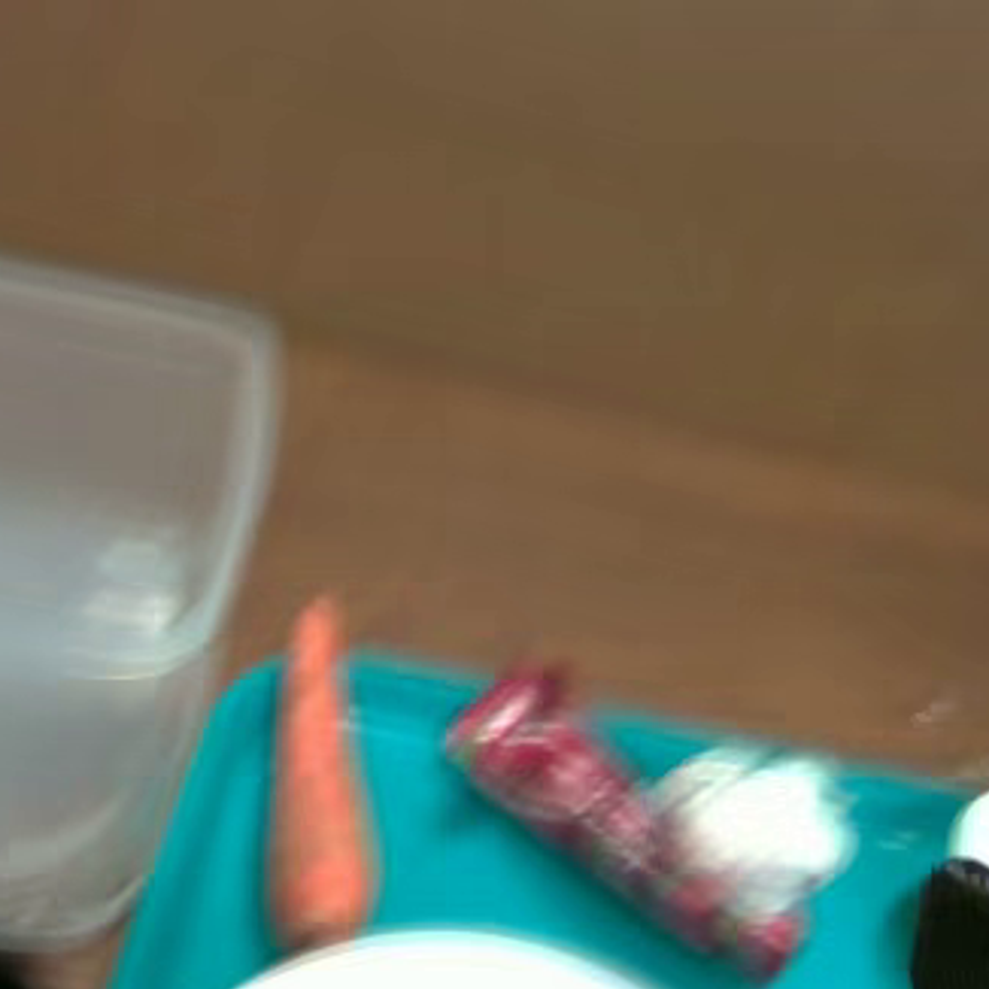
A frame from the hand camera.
**In order to align with the carrot, should the arm translate left or right? Answer in a sentence.**
To center on the carrot, the arm must translate left.

**Question for the scene: gripper goes 28 centimetres ahead in its facing direction — is the carrot still beyond it?**
nope

